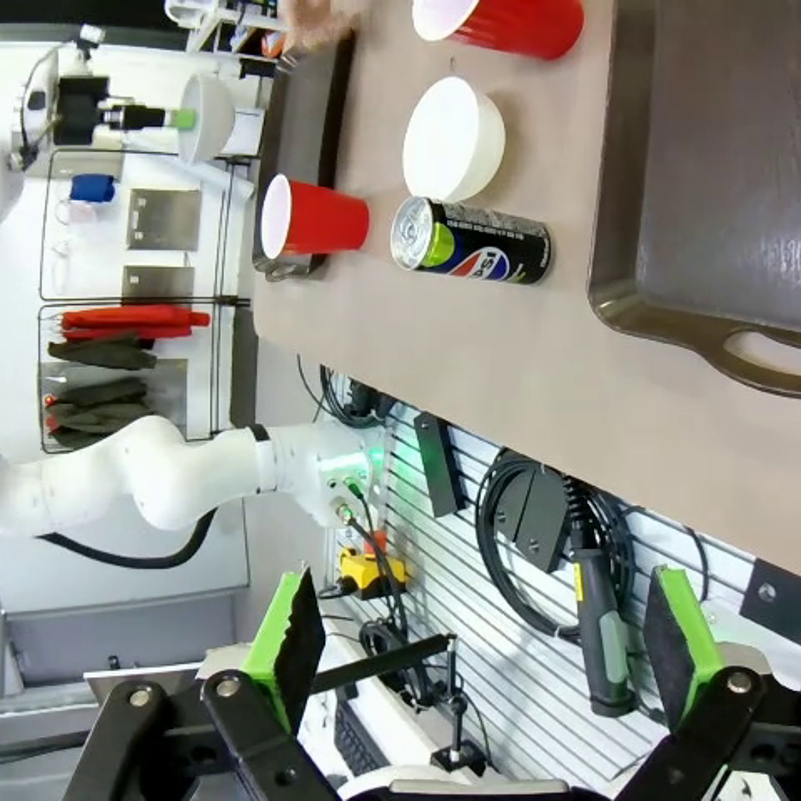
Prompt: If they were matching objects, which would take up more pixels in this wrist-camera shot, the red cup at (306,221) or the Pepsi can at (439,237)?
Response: the Pepsi can

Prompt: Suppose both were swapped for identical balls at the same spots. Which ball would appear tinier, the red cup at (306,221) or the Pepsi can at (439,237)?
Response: the red cup

